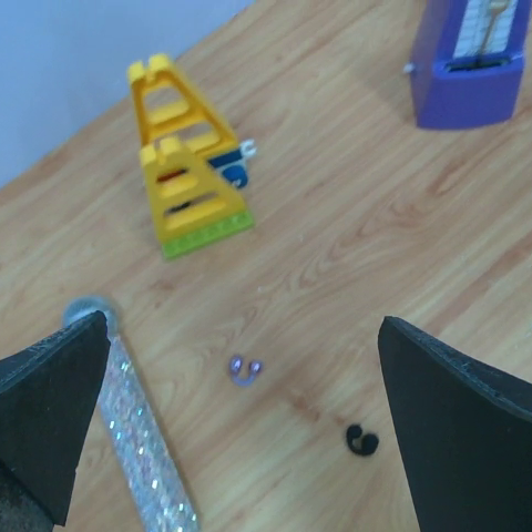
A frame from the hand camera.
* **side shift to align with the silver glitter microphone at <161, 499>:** 0.066 m to the left
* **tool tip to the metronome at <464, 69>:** 0.408 m
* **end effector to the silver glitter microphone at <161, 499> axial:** 0.016 m
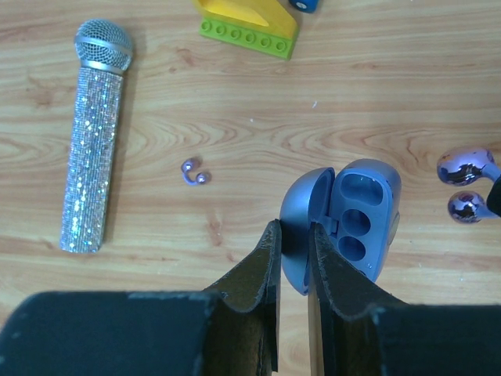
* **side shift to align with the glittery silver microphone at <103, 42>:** 0.184 m to the left
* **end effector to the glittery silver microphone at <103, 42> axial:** 0.226 m
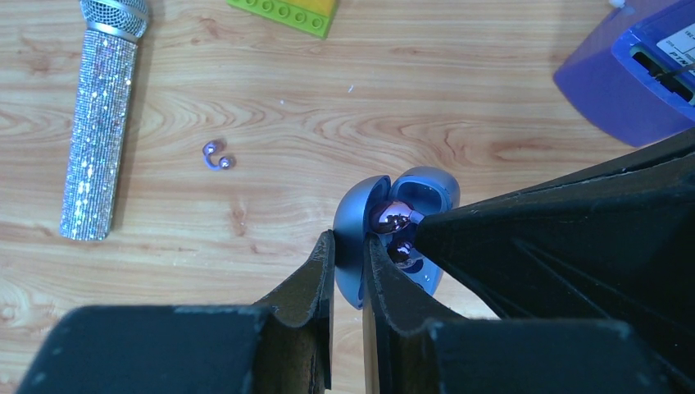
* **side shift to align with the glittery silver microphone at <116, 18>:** 0.200 m to the left
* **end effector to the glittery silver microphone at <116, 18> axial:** 0.224 m
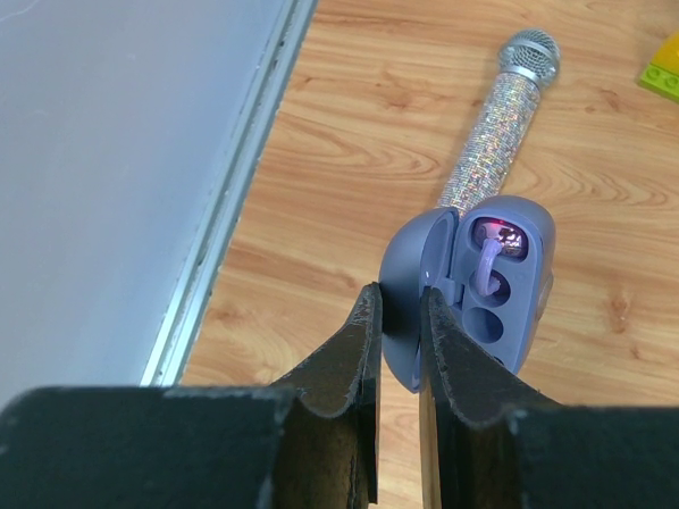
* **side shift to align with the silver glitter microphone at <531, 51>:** 0.098 m to the right
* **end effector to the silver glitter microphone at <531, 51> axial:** 0.280 m
